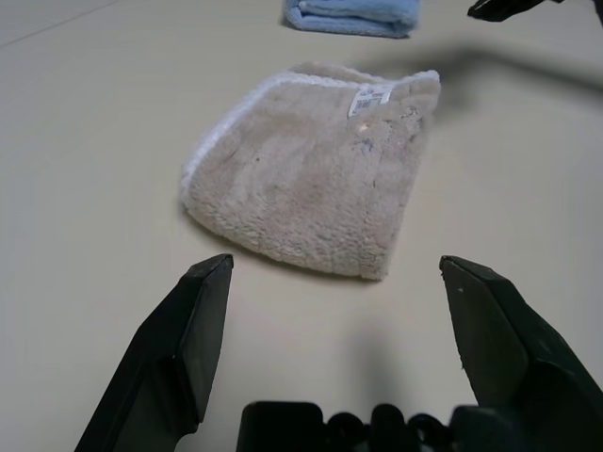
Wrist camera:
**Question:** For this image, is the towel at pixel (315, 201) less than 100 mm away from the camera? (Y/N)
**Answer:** N

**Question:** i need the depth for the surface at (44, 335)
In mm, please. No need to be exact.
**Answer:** 174

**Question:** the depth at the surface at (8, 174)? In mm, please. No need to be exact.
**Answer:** 243

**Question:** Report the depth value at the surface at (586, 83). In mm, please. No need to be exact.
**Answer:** 367

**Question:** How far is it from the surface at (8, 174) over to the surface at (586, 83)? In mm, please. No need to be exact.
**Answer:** 507

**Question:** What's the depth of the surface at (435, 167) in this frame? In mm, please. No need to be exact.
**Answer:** 268

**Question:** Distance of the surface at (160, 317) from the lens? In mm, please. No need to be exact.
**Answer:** 82

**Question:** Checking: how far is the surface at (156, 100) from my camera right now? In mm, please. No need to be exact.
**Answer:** 310

